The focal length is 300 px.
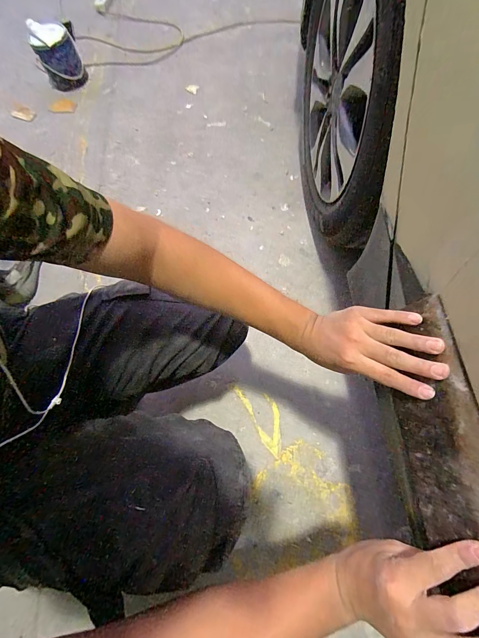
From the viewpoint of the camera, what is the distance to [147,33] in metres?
1.31

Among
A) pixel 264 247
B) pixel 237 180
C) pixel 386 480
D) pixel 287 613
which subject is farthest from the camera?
pixel 237 180

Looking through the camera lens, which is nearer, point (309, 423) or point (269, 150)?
point (309, 423)

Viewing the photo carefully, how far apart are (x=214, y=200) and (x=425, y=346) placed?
0.82 metres

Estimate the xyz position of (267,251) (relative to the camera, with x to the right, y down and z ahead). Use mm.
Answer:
(83, -201, 893)

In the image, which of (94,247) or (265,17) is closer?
(94,247)

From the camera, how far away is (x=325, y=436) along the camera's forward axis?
69.1cm

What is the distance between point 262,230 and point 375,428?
0.61m

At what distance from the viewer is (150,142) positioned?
106.9 centimetres

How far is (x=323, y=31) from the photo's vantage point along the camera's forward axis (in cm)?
70.2

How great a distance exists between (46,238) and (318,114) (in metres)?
0.81

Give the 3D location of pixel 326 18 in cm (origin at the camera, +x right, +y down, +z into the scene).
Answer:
(19.6, -68.0, 68.0)

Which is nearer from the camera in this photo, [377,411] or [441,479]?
[441,479]

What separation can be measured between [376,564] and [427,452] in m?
0.12

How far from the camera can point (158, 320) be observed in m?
0.50

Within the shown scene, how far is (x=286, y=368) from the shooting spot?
754 millimetres

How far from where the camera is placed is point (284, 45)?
1.07m

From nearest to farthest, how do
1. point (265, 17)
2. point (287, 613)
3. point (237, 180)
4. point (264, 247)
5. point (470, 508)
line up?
point (470, 508)
point (287, 613)
point (264, 247)
point (237, 180)
point (265, 17)

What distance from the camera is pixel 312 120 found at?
2.727 ft

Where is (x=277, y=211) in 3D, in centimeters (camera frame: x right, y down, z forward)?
(11.7, -33.7, 93.7)

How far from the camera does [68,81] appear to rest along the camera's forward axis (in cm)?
118.9

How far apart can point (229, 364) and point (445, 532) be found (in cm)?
53.0

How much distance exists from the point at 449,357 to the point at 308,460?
469 millimetres
